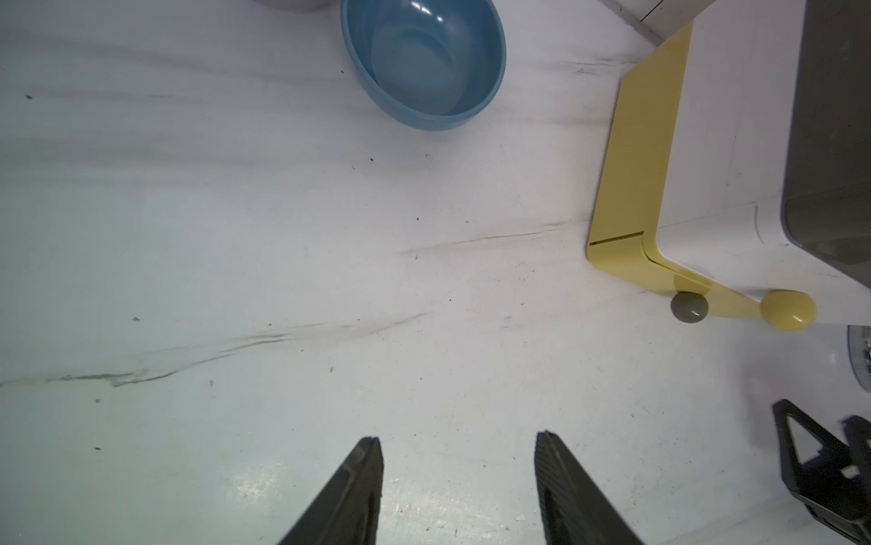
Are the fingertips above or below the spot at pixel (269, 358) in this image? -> below
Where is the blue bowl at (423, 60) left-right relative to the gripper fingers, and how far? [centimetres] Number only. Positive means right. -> -1.9
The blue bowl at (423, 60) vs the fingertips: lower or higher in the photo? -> higher
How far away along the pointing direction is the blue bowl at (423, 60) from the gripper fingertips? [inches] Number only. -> 8.7
